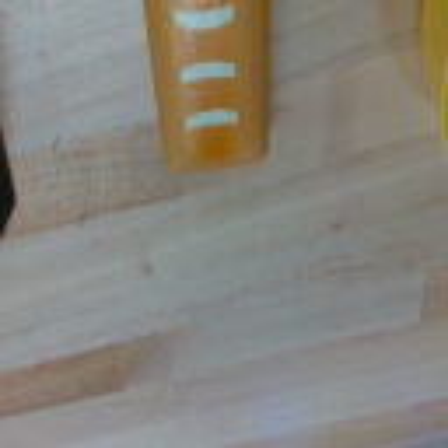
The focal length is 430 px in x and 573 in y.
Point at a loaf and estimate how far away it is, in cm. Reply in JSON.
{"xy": [218, 82], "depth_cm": 17.4}
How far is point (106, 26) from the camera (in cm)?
18.5
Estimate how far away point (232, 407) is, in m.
0.325
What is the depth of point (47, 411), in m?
0.312
